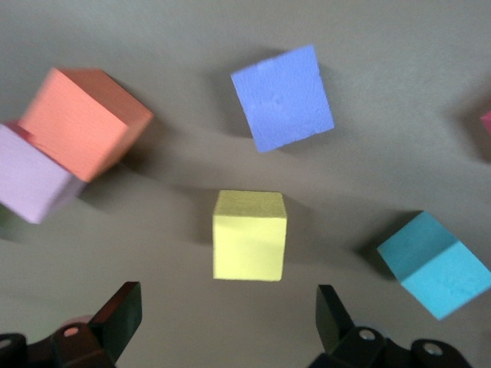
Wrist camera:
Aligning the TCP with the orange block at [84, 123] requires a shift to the left.
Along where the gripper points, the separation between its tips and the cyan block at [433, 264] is 3 in.
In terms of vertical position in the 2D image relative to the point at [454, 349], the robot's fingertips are further up.
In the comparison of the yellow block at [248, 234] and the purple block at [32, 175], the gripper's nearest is the yellow block.
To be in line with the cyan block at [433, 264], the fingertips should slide 7 in to the right.
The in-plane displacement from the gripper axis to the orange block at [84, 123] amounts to 4 in to the left and 4 in up.
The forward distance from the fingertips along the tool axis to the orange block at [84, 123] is 2 in.
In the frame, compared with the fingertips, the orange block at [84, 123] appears higher.
